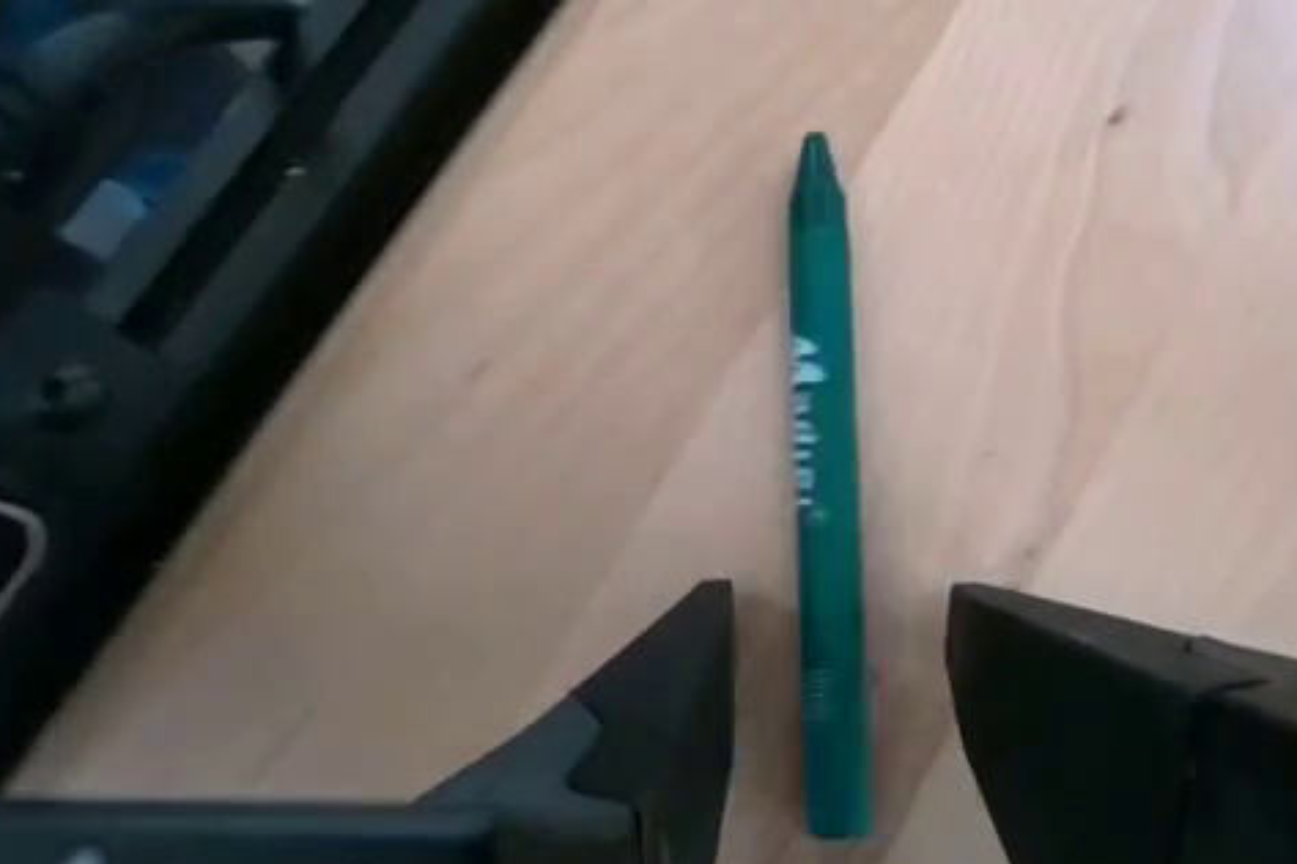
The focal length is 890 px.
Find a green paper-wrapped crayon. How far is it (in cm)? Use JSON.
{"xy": [823, 522], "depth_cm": 10.4}
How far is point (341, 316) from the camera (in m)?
0.117
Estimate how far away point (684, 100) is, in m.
0.124
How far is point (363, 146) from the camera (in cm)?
11.5
